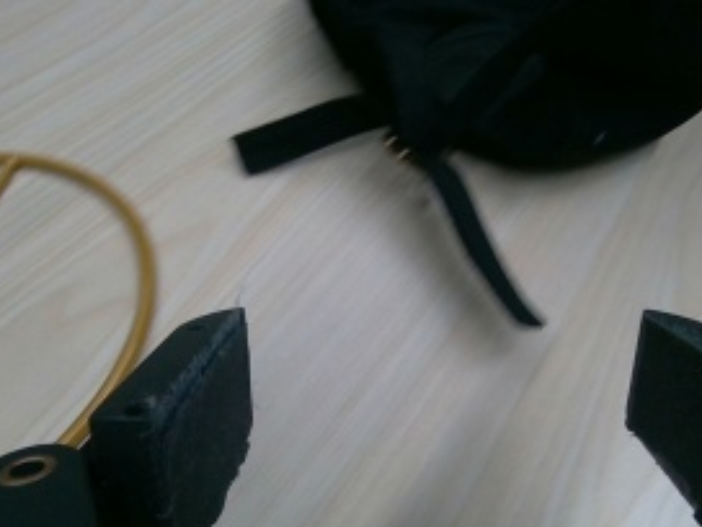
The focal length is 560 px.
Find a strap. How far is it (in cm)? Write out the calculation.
Location: (287, 138)
Endpoints: (240, 157), (373, 106)
Size in the image = sqrt((373 - 240)^2 + (157 - 106)^2) = 142 px
True size: about 6.1 cm
Distance = focal length * true size / size in the image = 560 * 6.1 / 142 = 24.1 cm
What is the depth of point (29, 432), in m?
0.168
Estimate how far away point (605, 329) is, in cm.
19.5
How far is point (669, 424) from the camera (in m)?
0.089
